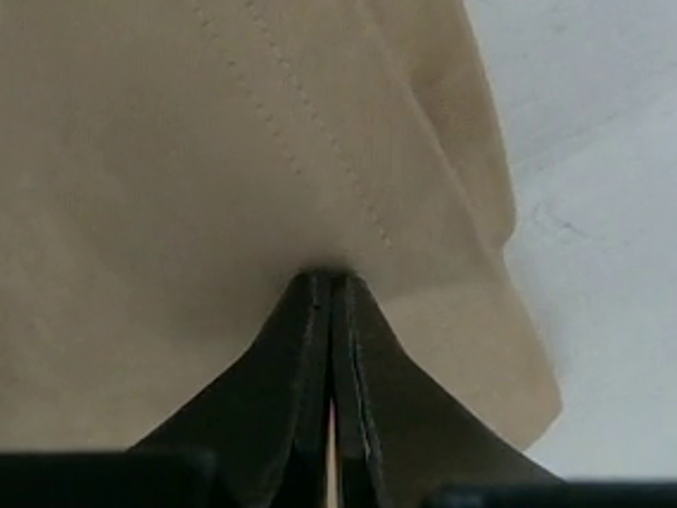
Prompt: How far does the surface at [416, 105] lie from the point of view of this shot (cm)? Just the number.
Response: 14.5

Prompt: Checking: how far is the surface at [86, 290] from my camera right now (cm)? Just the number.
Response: 14.7

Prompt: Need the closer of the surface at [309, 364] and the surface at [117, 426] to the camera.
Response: surface at [309, 364]

